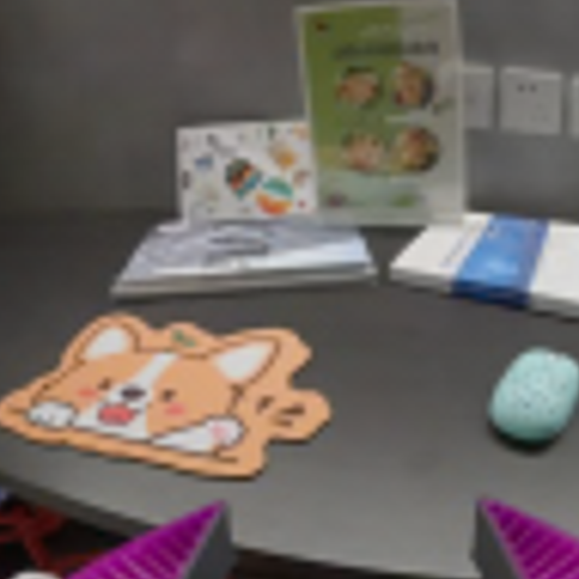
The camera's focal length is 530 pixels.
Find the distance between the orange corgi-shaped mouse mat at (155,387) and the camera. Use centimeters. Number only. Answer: 43.1
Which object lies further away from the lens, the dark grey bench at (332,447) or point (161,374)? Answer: point (161,374)
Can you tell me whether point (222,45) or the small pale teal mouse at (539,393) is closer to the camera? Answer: small pale teal mouse at (539,393)
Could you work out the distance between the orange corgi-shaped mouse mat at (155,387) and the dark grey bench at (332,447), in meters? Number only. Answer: 0.161
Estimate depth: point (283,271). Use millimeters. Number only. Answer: 591
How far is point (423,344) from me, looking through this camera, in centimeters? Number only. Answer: 47.3
